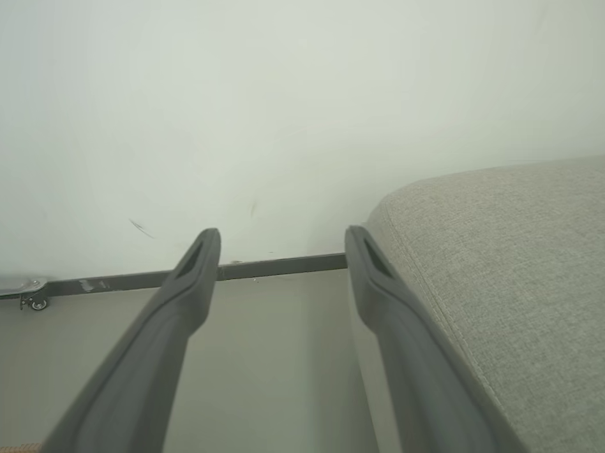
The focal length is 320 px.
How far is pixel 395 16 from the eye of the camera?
517mm

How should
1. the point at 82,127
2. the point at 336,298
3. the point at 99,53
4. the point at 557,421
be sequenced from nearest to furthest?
the point at 557,421 → the point at 99,53 → the point at 82,127 → the point at 336,298

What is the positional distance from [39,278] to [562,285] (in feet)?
3.313

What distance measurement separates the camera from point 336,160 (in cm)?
65.3

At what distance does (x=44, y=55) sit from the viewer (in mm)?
492

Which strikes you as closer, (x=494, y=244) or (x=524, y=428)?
(x=524, y=428)

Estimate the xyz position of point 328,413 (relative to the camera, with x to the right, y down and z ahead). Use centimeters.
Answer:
(4.3, 30.7, 52.2)

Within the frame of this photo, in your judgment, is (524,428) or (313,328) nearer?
(524,428)

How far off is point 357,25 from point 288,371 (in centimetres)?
60.9

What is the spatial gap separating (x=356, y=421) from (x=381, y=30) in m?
0.631

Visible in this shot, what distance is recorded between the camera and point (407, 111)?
0.609 m

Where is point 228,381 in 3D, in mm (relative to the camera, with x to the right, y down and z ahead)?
(-136, 288, 571)

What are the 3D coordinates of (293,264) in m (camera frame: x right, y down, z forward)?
(-0.024, 0.094, 0.793)

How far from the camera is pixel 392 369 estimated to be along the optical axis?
78 mm

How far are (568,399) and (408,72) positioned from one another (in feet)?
1.749

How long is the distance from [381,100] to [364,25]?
0.418 feet

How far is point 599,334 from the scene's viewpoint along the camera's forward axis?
19.7 cm

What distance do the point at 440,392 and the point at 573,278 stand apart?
22.7 cm

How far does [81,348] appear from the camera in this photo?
0.640 metres

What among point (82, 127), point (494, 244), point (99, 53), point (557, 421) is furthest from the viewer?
point (82, 127)

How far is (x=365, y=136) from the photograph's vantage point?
0.628 m

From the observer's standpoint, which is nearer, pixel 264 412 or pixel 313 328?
pixel 264 412

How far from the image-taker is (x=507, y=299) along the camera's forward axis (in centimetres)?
23.4
